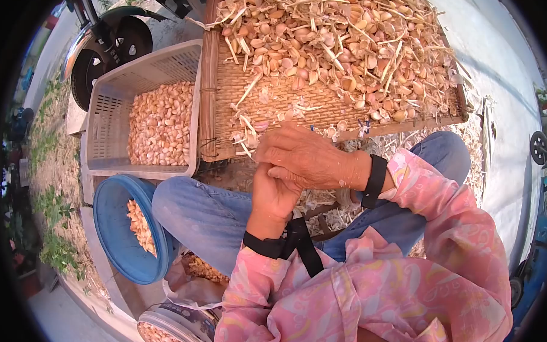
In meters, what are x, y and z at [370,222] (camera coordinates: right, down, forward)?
(0.195, 0.103, 0.329)

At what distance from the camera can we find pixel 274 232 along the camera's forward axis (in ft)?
0.88

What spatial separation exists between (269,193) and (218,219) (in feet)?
0.48

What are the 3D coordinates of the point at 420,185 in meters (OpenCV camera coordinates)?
(0.204, 0.018, 0.198)

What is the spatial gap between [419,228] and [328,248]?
192mm

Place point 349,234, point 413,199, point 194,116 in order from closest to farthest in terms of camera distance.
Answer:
point 413,199
point 349,234
point 194,116

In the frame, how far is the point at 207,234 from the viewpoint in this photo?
1.074ft

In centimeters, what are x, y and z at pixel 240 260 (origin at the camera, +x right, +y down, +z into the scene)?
(-5.3, 14.1, 26.9)

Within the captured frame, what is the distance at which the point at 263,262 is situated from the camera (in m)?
0.26

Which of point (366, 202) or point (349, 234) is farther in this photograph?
point (349, 234)

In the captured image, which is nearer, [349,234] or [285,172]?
[285,172]

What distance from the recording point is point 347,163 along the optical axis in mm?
236

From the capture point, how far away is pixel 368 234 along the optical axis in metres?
0.31

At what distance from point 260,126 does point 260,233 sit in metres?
0.20

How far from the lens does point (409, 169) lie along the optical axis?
0.21 m

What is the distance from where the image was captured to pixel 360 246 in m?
0.27

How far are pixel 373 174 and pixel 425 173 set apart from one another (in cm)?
9.6

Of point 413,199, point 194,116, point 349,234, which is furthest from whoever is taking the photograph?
point 194,116

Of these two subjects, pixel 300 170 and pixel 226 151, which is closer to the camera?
pixel 300 170

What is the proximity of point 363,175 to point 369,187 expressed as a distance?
18mm

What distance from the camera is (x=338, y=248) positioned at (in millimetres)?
320

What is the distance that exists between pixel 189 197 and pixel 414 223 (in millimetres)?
442

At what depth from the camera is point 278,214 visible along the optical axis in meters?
0.27
